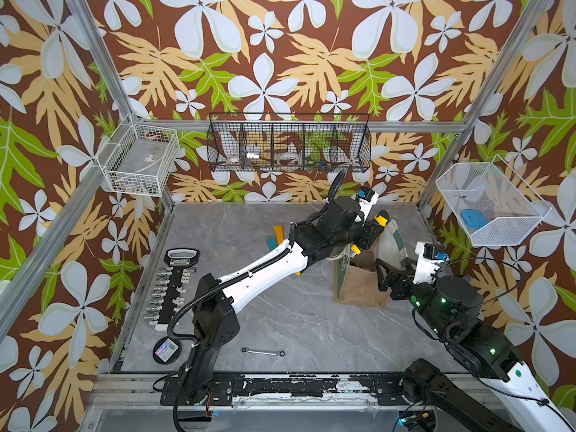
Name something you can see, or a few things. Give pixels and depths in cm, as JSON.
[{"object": "white mesh basket", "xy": [493, 205], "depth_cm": 83.3}, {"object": "blue object in basket", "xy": [473, 219], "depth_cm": 81.8}, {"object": "socket set rail", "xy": [177, 261], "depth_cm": 101.3}, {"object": "black wire basket", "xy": [310, 142], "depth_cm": 97.9}]
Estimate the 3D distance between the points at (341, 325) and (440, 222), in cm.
64.0
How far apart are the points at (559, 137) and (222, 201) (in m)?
1.14
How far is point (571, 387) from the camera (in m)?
0.60
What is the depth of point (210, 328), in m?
0.53
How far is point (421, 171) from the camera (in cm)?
112.7
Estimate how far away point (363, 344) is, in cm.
84.2
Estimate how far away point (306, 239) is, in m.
0.56
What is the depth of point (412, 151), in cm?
105.0
